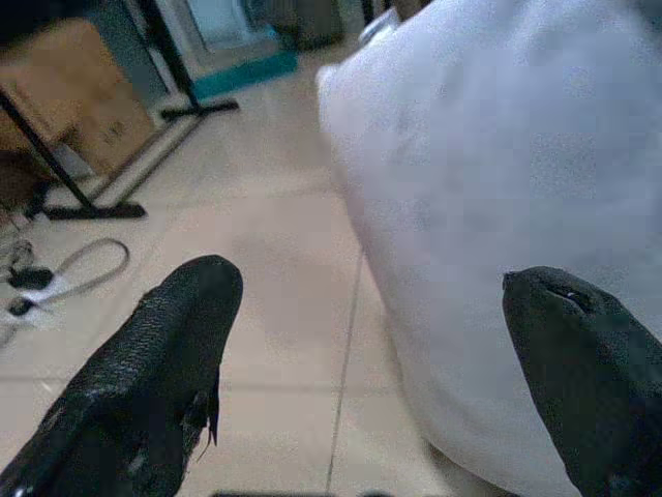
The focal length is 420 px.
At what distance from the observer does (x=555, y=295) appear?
0.081 m

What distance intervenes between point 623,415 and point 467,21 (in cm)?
20.9

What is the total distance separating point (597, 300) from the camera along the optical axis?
76 mm

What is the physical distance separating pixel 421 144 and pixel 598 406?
0.201 m

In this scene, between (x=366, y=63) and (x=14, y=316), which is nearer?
(x=366, y=63)

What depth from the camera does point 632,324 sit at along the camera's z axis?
0.231 feet

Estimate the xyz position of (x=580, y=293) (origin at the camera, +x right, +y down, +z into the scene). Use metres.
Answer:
(0.046, 0.008, 0.079)

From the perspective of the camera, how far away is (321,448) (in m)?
0.612

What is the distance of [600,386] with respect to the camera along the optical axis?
0.068m

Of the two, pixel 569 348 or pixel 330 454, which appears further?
pixel 330 454

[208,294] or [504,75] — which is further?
[504,75]

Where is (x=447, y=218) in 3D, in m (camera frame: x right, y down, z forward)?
(0.068, -0.018, 0.259)

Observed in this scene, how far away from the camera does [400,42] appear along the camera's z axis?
9.77 inches

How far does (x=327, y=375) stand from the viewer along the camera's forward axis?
2.285ft

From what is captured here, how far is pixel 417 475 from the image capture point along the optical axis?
558 mm

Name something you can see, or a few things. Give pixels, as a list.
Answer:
- pillow [495,208]
